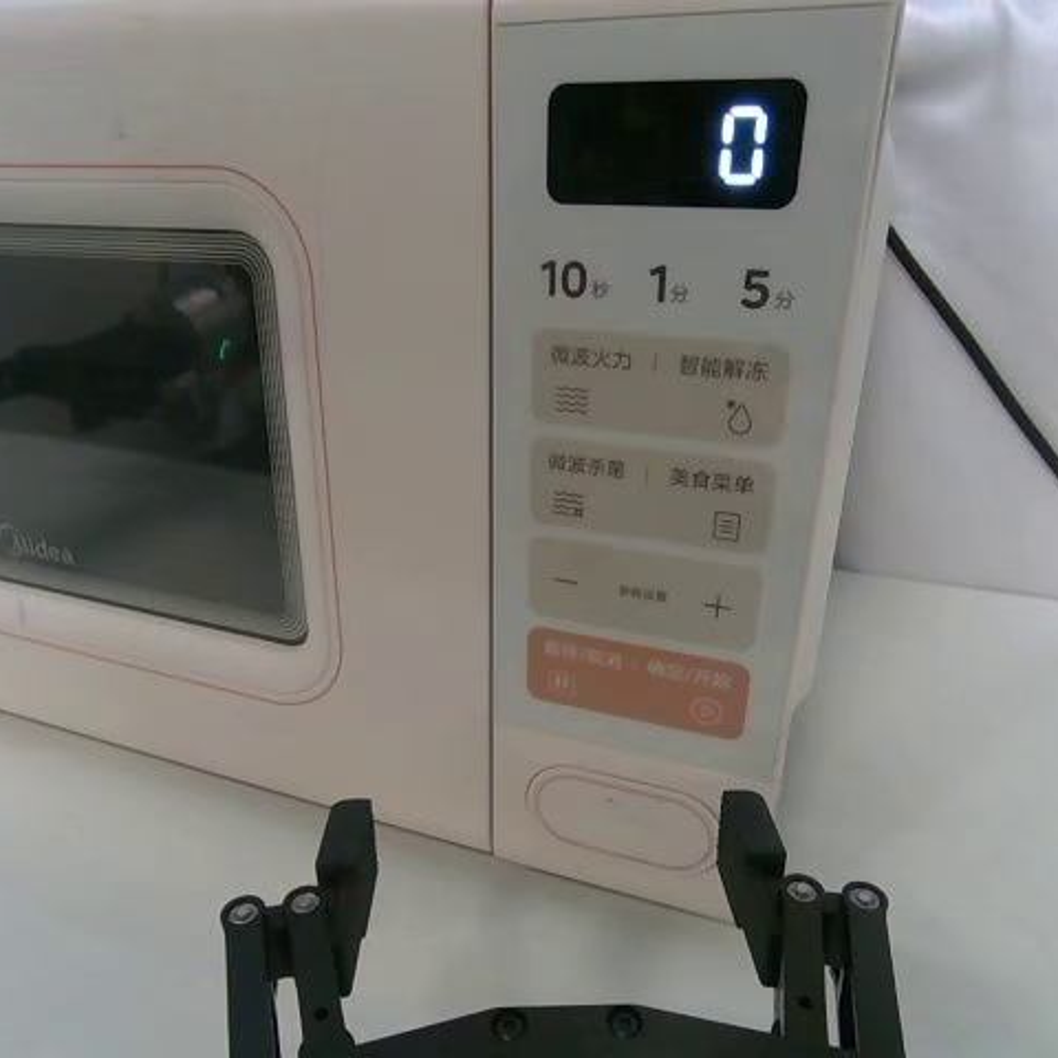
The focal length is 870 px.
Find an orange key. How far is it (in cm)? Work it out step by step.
Position in the image: (640, 682)
Edges: (526, 662), (745, 702)
Span in the image = √((745 − 526)² + (702 − 662)²) = 223 px
True span ≈ 5.9 cm
Distance = focal length × true span ÷ span in the image = 870 × 5.9 ÷ 223 = 23.0 cm
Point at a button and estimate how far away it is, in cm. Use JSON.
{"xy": [629, 814], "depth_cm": 25.1}
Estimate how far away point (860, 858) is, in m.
0.298
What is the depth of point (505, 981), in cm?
25.2
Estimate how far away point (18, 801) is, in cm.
31.9
